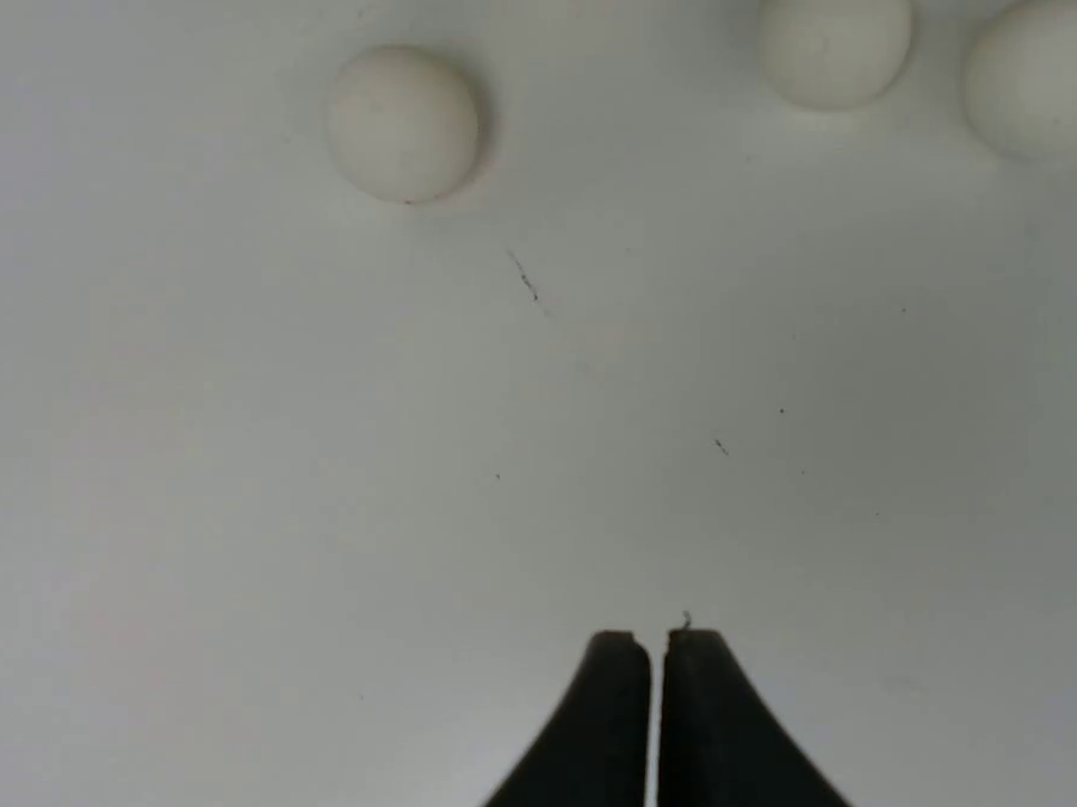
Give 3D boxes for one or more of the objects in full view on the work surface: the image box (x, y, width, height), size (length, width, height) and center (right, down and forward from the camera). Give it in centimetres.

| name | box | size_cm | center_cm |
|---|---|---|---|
| white ball | [328, 46, 151, 158] | [3.6, 3.5, 3.7] | [-3.3, -6.9, 29.4] |

